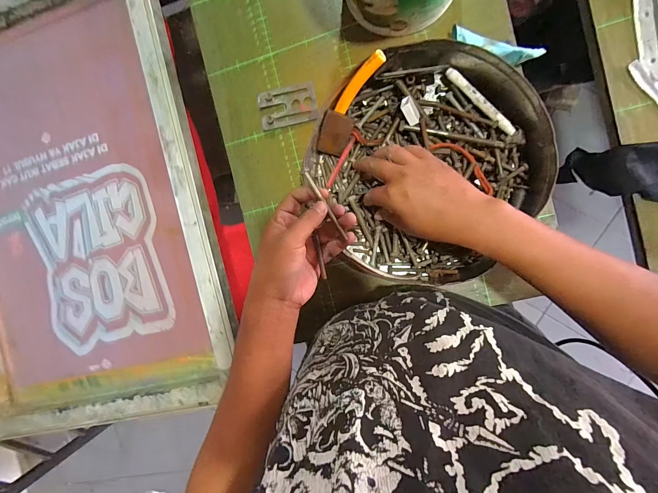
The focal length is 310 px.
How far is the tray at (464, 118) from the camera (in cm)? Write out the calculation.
Edges: (302, 162), (556, 161)
Actual span: about 31.0 cm
Span in the image = sqrt((556 - 302)^2 + (162 - 161)^2) = 254 px
Depth = focal length * actual span / span in the image = 310 * 31.0 / 254 = 37.8 cm
